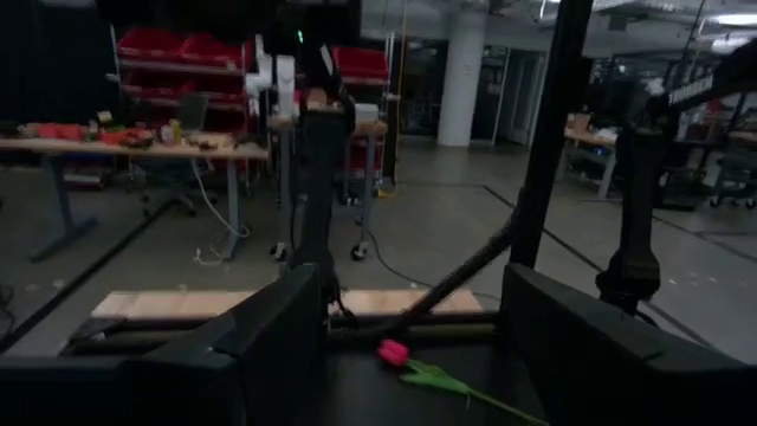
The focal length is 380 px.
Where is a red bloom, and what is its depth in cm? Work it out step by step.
Pixel: (393, 350)
Edges: (380, 345), (408, 359)
Apparent size = sqrt((408 - 380)^2 + (359 - 345)^2) = 31 px
Actual size: about 5.0 cm
Distance = focal length * actual size / apparent size = 380 * 5.0 / 31 = 61.3 cm
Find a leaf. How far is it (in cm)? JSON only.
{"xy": [442, 382], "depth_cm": 58.7}
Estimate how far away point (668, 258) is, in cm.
330.0
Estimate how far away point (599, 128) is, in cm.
509.7
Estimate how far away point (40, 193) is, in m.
3.56
